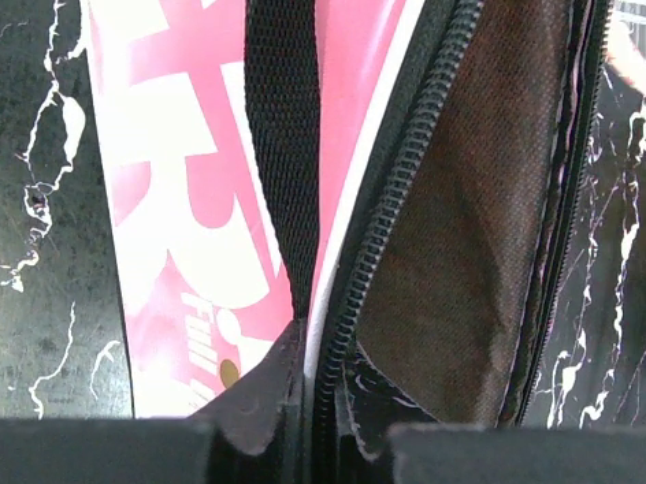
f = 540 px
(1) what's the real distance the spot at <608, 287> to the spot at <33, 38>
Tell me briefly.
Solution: It comes to 0.381 metres.
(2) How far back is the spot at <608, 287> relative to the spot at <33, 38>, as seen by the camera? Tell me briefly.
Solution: I'd say 0.163 metres.
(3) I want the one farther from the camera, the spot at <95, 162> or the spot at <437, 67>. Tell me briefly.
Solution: the spot at <95, 162>
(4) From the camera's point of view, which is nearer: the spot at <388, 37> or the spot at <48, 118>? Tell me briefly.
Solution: The spot at <388, 37>, it seems.
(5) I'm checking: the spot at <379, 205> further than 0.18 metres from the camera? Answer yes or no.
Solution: no
